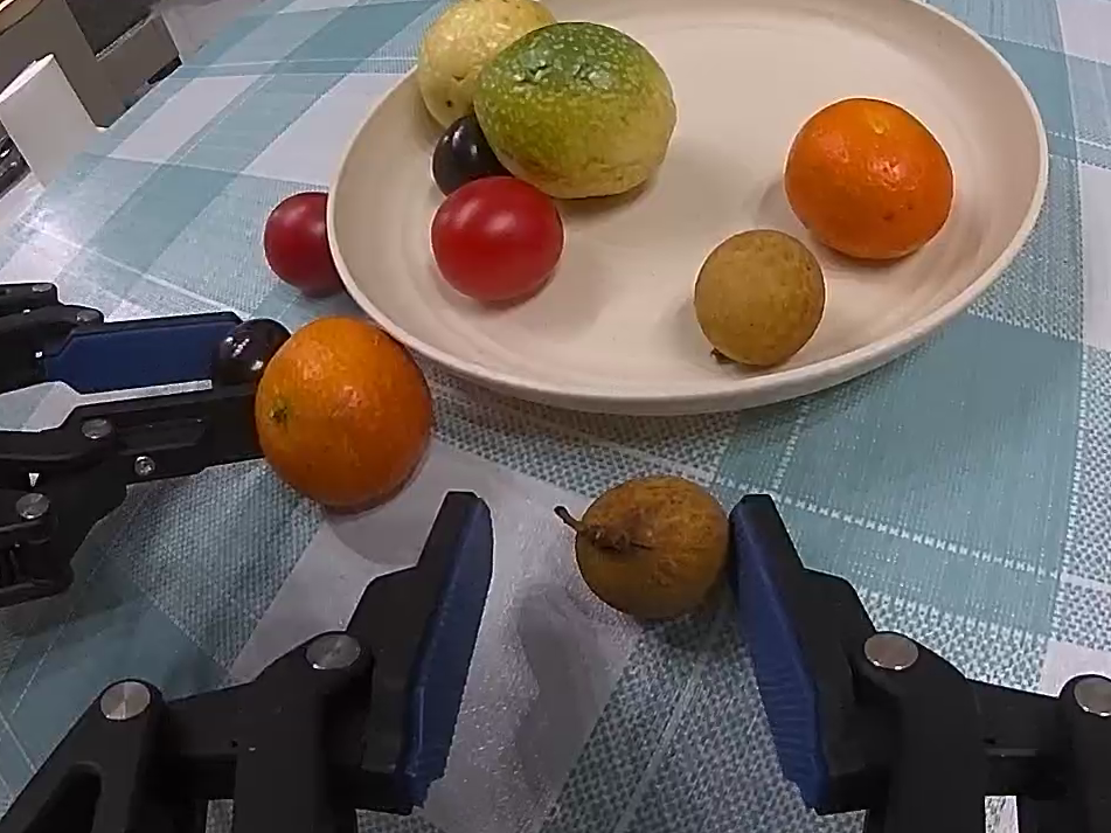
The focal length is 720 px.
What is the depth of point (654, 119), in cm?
17.1
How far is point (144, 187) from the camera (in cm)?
28.7
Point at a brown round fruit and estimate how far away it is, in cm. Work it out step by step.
Pixel: (762, 280)
Edge pixels: (694, 298), (825, 298)
Apparent span = 825 - 694 = 131 px
Actual span ≈ 2.6 cm
Distance = focal length * actual span / apparent span = 720 * 2.6 / 131 = 14.3 cm
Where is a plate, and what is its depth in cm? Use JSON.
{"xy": [756, 49], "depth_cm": 23.2}
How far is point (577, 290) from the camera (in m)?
0.179
